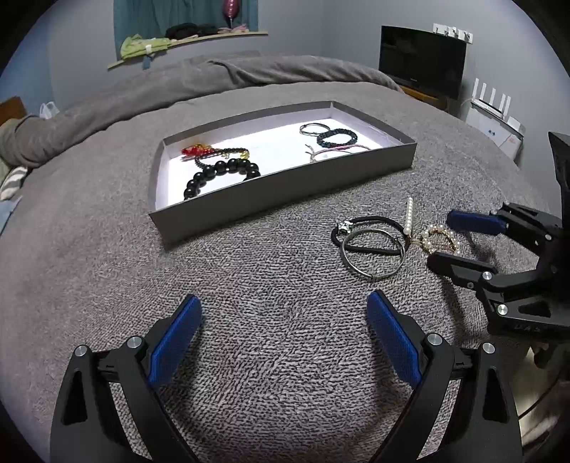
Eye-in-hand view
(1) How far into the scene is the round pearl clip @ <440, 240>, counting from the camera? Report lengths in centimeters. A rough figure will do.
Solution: Somewhere near 15 cm.
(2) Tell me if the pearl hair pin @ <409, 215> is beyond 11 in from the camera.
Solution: No.
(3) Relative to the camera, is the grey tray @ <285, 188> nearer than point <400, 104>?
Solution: Yes.
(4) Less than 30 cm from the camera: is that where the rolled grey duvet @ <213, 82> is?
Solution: No.
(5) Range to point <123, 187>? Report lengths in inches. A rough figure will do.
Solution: 9 in, roughly.
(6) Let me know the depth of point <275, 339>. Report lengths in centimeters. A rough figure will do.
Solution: The camera is 11 cm from point <275, 339>.
